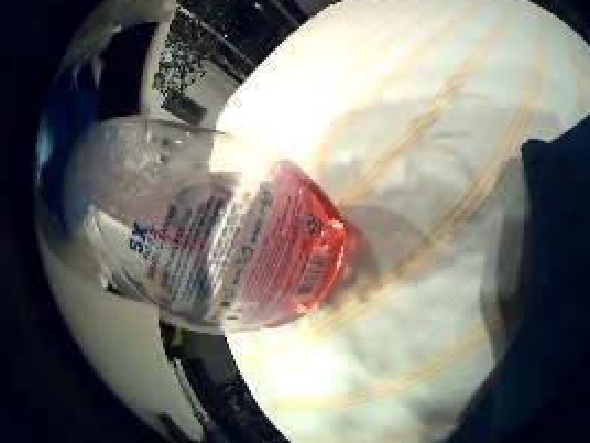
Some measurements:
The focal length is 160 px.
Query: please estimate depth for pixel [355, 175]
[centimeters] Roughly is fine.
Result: 12 cm
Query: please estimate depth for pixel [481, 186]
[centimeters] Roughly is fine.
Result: 5 cm
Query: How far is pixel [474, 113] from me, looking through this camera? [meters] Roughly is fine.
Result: 0.05 m
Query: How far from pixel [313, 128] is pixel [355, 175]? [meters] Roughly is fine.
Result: 0.09 m
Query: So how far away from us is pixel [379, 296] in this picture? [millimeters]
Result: 92 mm
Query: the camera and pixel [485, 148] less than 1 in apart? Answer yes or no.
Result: no
